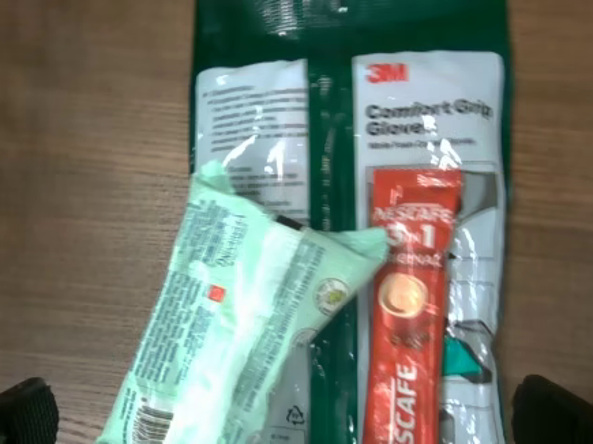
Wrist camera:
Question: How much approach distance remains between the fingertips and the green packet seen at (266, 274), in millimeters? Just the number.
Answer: 63

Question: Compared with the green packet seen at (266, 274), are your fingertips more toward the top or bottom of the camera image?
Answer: bottom

